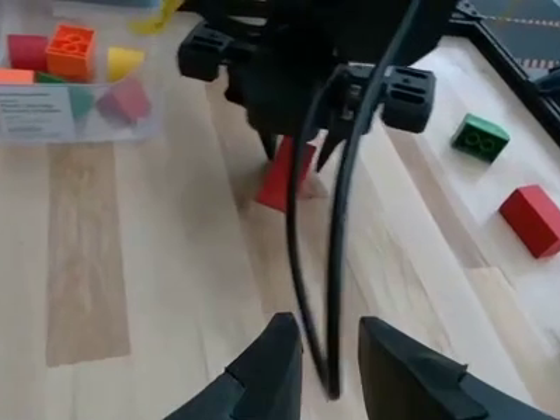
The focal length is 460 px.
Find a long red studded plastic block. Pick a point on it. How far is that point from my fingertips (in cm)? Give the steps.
Where the fingertips would meet: pixel (334, 332), depth ~ 10.9 cm
Long red studded plastic block: pixel (531, 212), depth ~ 40.6 cm
Ahead = object depth - fingertip depth = 40.6 - 10.9 = 29.7 cm
Right of the fingertips ~ 20.4 cm
Down from the fingertips ~ -5.6 cm
Straight-line distance = sqrt(ahead**2 + right**2 + down**2) = sqrt(29.7**2 + 20.4**2 + (-5.6)**2) = 36.5 cm
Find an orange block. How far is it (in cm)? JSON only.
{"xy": [73, 44], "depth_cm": 38.7}
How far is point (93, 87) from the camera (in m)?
0.33
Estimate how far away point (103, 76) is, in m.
0.42
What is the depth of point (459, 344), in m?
0.33
